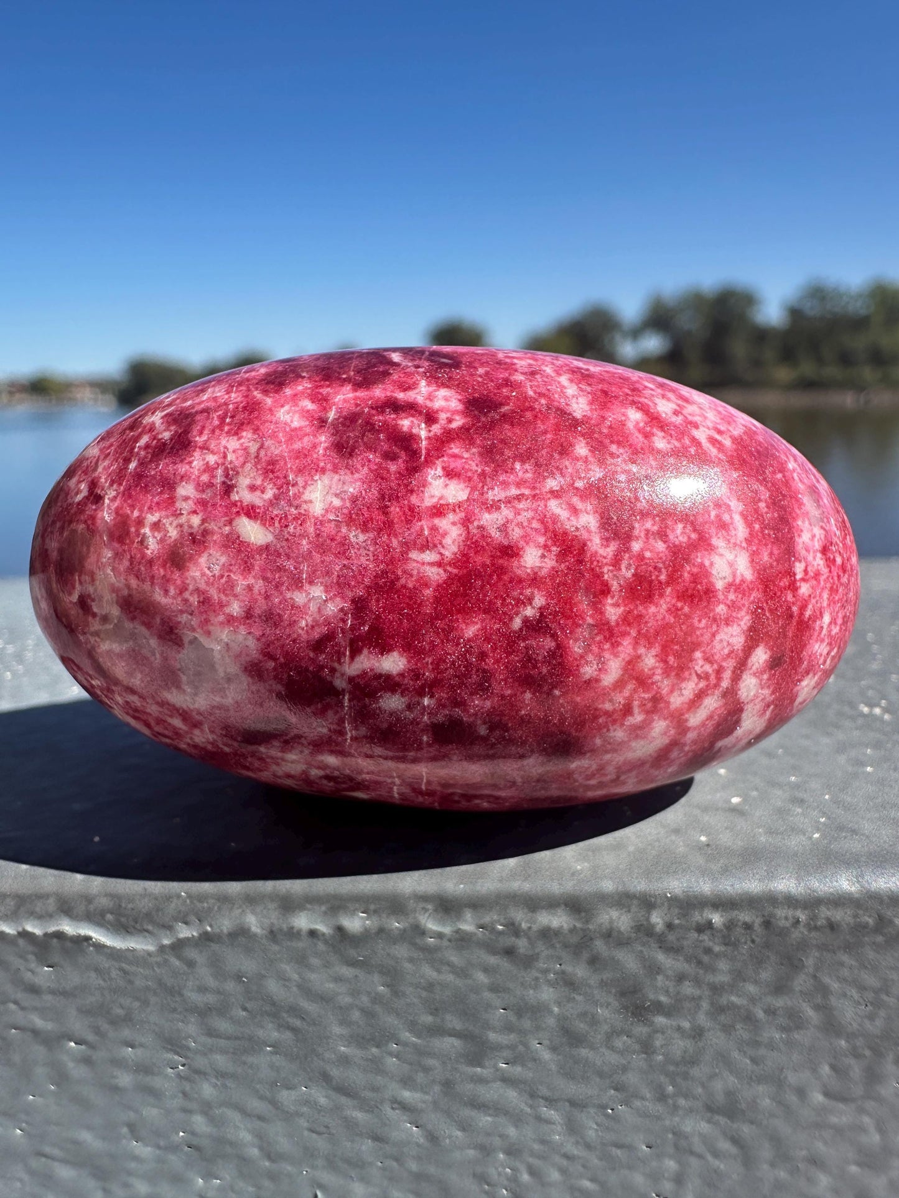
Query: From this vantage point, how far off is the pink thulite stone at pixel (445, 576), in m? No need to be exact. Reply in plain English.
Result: The camera is separated from the pink thulite stone at pixel (445, 576) by 0.11 meters.
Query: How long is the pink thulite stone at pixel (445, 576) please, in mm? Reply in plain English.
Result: The physical length of the pink thulite stone at pixel (445, 576) comes to roughly 74 millimeters.
